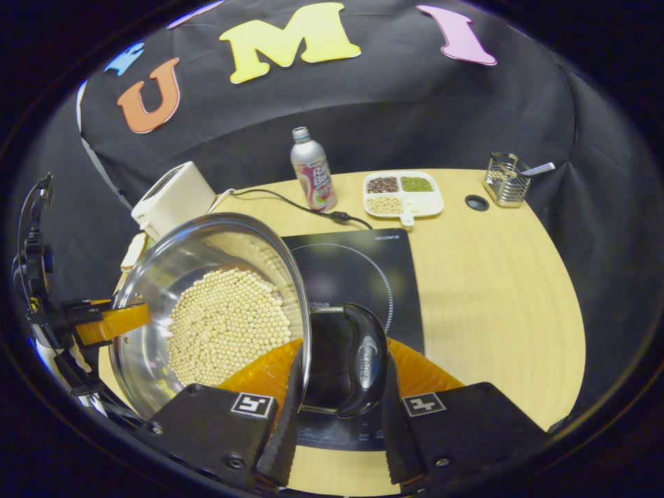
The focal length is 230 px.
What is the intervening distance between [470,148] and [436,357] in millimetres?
641

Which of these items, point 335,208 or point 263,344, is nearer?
point 263,344

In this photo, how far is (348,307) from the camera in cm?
13.5

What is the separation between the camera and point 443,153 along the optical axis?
1.825 ft

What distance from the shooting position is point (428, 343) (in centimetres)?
24.8

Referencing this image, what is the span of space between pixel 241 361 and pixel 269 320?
0.181ft

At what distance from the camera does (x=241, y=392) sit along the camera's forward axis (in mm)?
70

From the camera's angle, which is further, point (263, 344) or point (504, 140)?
point (504, 140)

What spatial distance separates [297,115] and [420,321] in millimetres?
619

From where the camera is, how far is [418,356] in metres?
0.105

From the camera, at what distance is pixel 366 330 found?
11.7 centimetres

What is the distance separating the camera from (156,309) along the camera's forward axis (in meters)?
0.218

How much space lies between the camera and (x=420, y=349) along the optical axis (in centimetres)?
20.4

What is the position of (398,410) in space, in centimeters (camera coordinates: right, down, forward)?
(2.4, 6.8, 6.0)

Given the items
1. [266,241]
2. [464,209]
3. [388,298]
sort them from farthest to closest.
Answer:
[464,209], [388,298], [266,241]

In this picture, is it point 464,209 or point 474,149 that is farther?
point 474,149

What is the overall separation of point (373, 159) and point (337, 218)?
32.3cm

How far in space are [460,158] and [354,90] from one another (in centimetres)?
38.7

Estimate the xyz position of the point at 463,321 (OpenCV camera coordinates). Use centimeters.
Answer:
(17.8, 11.1, 25.5)

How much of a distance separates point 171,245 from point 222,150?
1.844 ft

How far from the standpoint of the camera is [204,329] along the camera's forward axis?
0.673ft

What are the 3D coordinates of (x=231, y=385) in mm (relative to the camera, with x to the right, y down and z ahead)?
(-45, 68, 75)

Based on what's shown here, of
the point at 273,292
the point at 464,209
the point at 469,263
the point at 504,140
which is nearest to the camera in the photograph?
the point at 273,292
